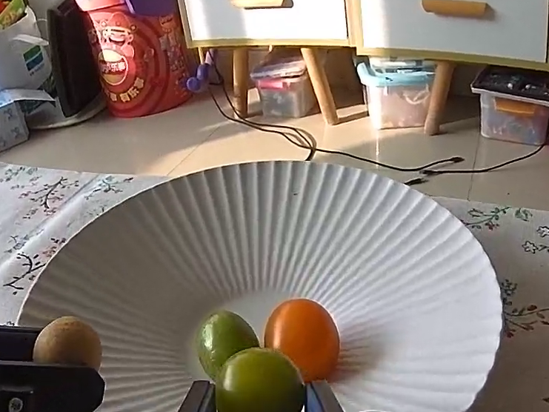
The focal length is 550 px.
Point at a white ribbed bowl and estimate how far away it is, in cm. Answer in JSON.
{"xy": [338, 222], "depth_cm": 27.9}
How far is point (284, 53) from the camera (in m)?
1.154
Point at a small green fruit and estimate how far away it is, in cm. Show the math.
Position in the image: (223, 337)
Edges: (200, 364), (245, 319)
Size in pixels = √((245 - 200)² + (364 - 319)²) = 64 px
True size ≈ 2.7 cm
Distance = focal length · true size / size in pixels = 550 · 2.7 / 64 = 23.2 cm
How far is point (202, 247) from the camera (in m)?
0.286
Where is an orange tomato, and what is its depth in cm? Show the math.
Position in the image: (302, 339)
Edges: (275, 309), (337, 365)
Size in pixels = √((337 - 275)² + (365 - 309)²) = 84 px
True size ≈ 3.4 cm
Distance = focal length · true size / size in pixels = 550 · 3.4 / 84 = 22.3 cm
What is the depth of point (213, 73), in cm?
124.5
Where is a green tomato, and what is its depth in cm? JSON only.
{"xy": [260, 393], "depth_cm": 13.5}
